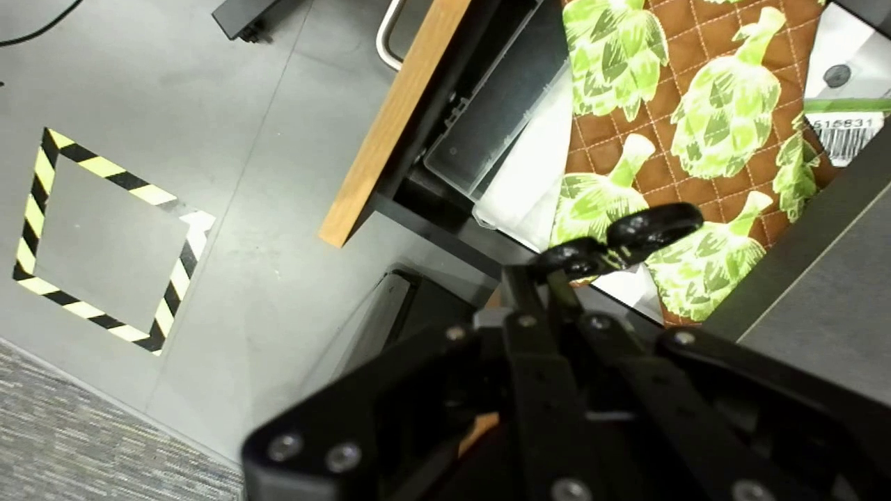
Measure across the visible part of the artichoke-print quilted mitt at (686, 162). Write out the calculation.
Real size ≈ 17.8 cm
Edge pixels: (566, 162), (828, 162)
Size in the image = 828 − 566 = 262 px
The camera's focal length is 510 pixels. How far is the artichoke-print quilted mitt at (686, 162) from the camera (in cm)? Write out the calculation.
Distance from the camera = focal length × real size / size in the image = 510 × 17.8 / 262 = 34.6 cm
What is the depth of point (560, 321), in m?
0.139
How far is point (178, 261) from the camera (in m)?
1.321
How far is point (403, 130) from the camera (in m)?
0.320
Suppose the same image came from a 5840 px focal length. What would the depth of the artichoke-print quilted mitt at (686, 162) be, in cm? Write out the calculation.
Distance from the camera = focal length × real size / size in the image = 5840 × 17.8 / 262 = 396.8 cm
